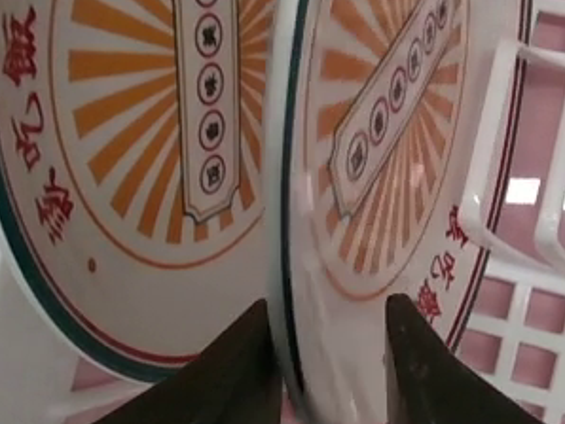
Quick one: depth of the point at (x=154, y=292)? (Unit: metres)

0.188

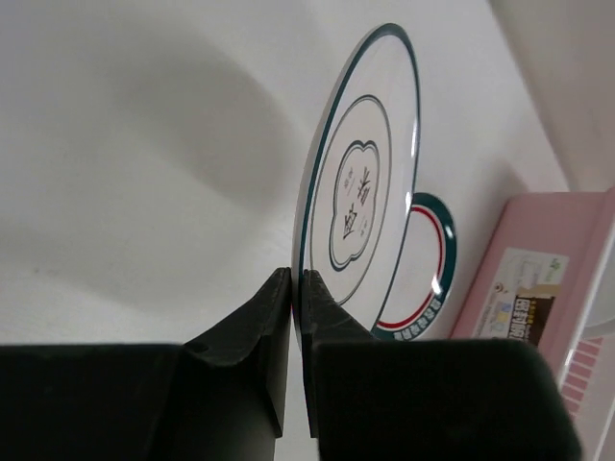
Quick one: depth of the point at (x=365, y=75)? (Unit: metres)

0.166

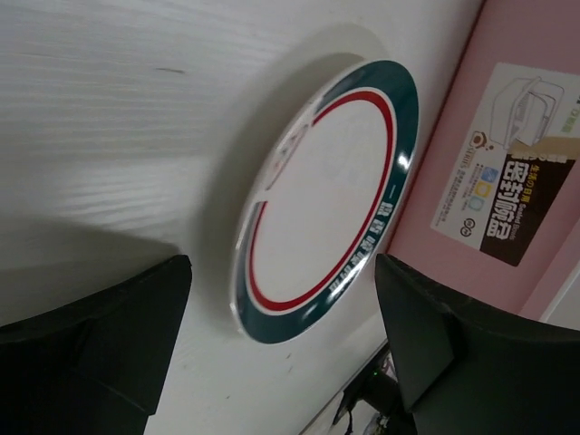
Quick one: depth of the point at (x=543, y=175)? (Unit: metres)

0.271

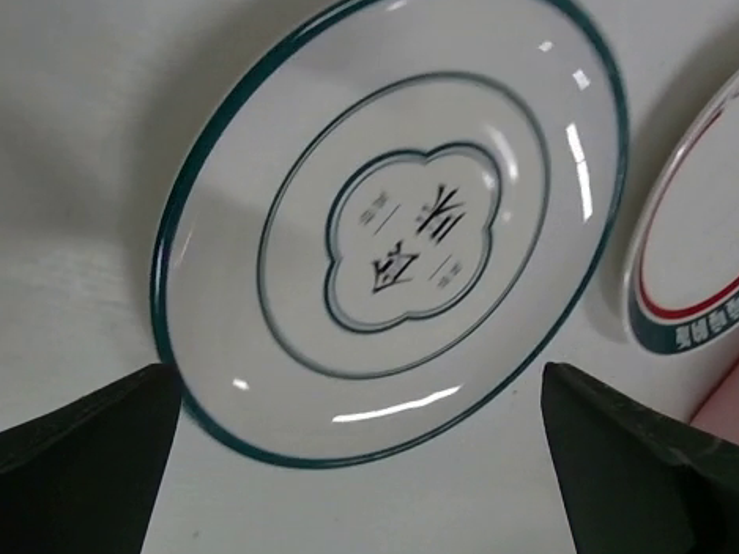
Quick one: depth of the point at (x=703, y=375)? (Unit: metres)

0.417

